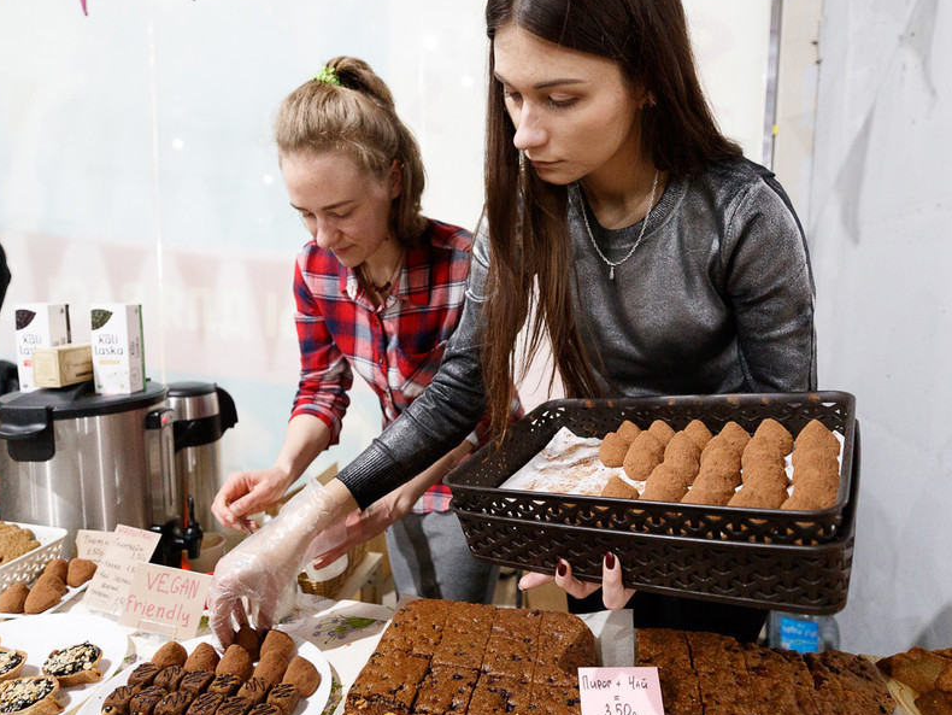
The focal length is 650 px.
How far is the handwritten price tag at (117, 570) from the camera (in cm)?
148.5
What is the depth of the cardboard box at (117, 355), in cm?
190.3
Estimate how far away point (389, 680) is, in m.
1.20
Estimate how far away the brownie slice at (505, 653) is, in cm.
125.6
